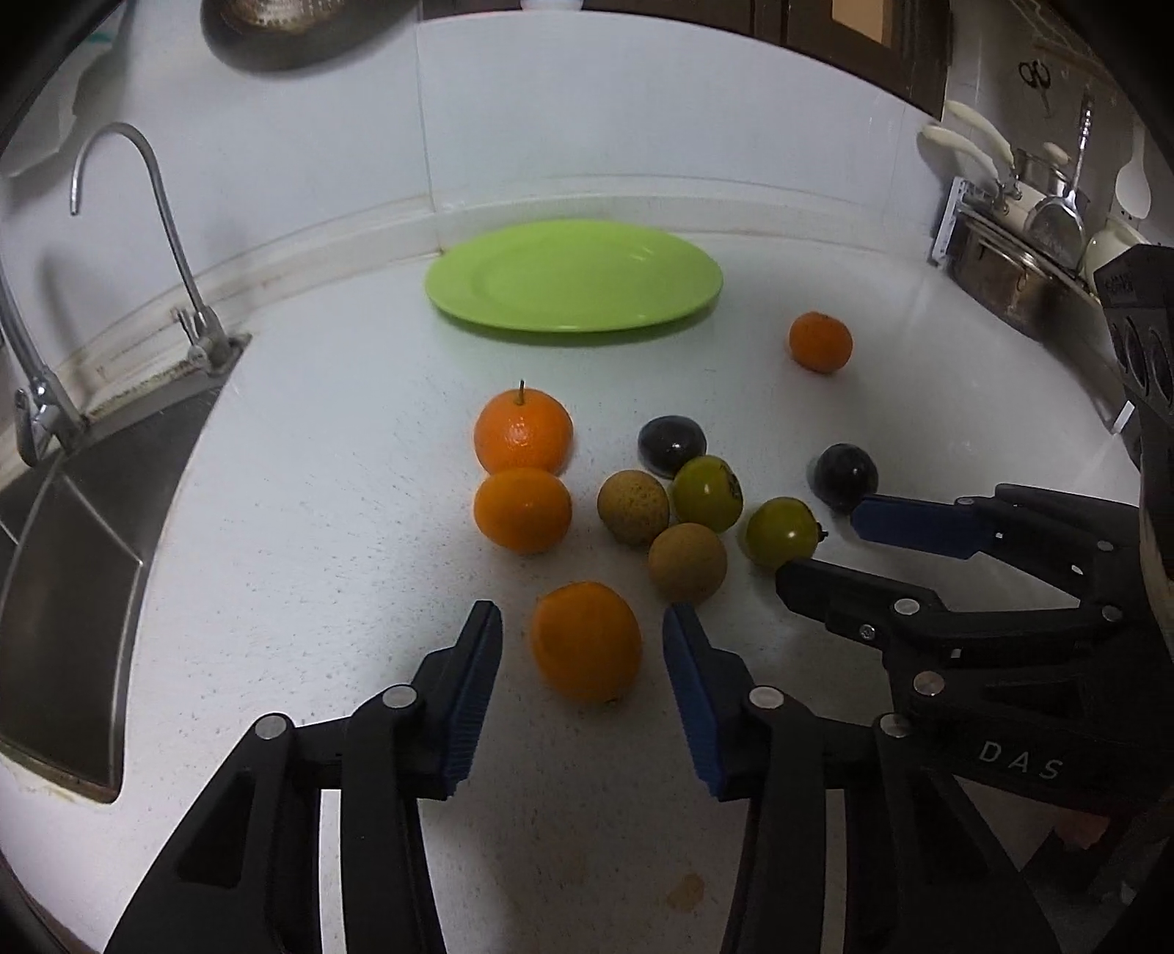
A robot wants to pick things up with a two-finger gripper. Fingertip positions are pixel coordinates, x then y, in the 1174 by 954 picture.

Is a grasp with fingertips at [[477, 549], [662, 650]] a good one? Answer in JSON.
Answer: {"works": false, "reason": "slips"}

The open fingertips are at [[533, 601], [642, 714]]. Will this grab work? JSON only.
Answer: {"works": true}

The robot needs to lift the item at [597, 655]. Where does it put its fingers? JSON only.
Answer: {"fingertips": [[500, 650], [671, 653]]}

